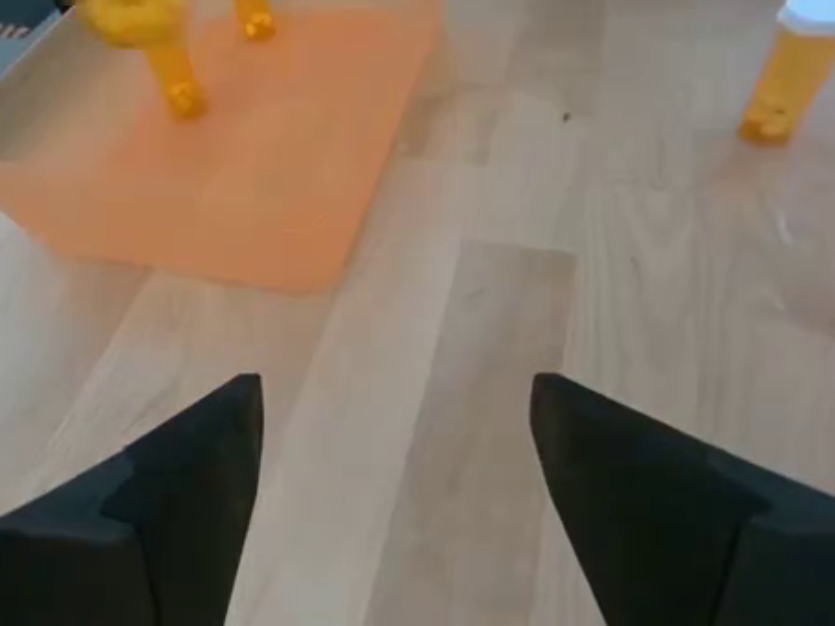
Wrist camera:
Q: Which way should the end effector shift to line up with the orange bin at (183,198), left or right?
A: left
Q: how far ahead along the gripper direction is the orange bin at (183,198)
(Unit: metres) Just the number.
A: 0.123
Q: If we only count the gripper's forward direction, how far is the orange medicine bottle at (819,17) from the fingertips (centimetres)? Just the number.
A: 15.5
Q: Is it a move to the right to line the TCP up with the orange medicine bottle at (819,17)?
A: yes
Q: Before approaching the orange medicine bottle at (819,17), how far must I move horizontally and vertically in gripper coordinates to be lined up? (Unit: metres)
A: right 0.171, up 0.080
